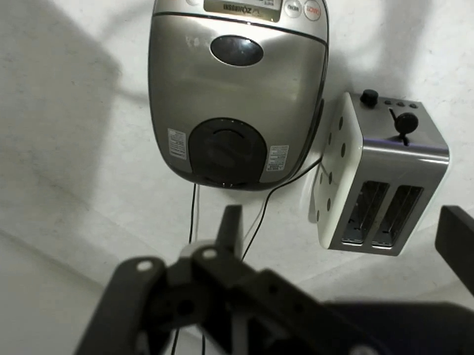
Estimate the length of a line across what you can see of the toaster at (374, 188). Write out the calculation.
Physical span ≈ 27.6 cm
Opposite edges: (354, 251), (404, 100)
Span in the image = √((404 − 354)² + (251 − 100)²) = 159 px
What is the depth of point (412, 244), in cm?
87.6
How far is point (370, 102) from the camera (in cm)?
59.5
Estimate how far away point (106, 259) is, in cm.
83.1
